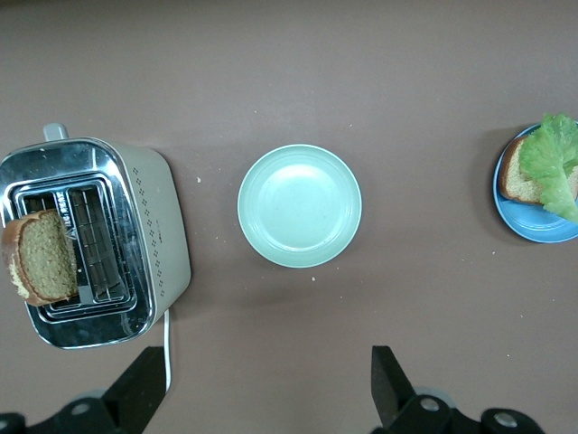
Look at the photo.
Along the direction of approach, how far does the plate located at x=300, y=194 lie ahead of the tips? Tell me briefly.

Approx. 42.0 cm.

Fingertips to the toaster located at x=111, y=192: how far? Tell me briefly.

31.9 cm away.

How should I move, left or right, to get my gripper in line with the plate located at x=300, y=194? Tell me briefly.

Hmm, right.

